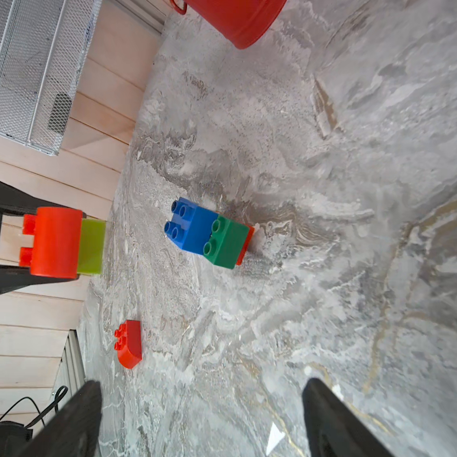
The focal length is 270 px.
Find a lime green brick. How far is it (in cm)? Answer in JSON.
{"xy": [94, 227], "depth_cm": 16.1}
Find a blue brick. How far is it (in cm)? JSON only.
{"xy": [188, 229], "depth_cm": 19.9}
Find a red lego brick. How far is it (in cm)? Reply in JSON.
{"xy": [128, 332], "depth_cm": 34.9}
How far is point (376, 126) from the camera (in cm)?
15.8
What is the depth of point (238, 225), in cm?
19.6
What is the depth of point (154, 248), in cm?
38.5
